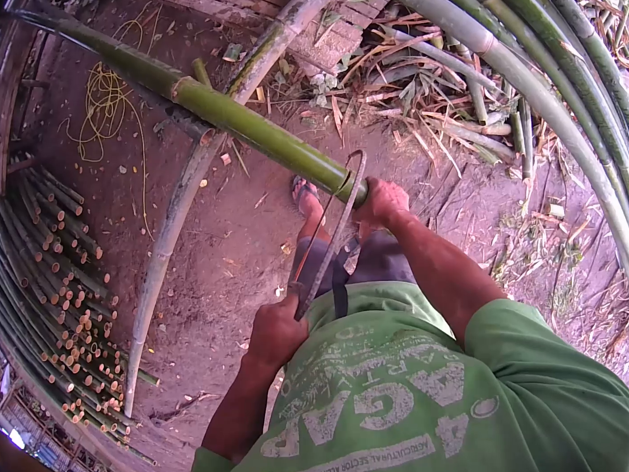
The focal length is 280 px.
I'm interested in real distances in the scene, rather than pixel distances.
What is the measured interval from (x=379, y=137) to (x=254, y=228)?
68.2 centimetres

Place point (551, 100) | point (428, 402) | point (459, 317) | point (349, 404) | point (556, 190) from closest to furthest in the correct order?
point (428, 402)
point (349, 404)
point (459, 317)
point (551, 100)
point (556, 190)

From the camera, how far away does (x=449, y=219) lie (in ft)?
3.755

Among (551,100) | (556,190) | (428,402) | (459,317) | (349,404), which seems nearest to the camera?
(428,402)

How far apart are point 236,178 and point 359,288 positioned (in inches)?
34.89

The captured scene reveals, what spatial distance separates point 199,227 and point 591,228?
2252 millimetres

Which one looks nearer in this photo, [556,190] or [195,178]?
[195,178]

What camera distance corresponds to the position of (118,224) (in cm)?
130.0

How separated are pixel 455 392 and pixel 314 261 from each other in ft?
2.805

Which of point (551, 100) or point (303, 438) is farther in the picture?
point (551, 100)

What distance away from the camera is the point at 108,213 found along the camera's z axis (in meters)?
1.278

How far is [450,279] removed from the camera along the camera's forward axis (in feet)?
1.047

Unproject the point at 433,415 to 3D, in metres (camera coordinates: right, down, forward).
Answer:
(0.083, 0.134, 0.157)

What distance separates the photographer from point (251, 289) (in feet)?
4.335

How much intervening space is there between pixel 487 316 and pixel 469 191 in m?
1.042

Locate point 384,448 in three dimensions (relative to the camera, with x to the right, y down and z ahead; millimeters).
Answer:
(44, 152, 148)

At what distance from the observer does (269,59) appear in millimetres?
445

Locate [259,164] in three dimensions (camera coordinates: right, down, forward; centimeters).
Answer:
(-24.5, -30.8, 115.7)

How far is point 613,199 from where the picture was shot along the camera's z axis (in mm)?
421

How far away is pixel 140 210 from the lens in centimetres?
123.6

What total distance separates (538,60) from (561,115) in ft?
0.435

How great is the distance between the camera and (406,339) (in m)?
0.263

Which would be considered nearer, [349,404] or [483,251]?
[349,404]
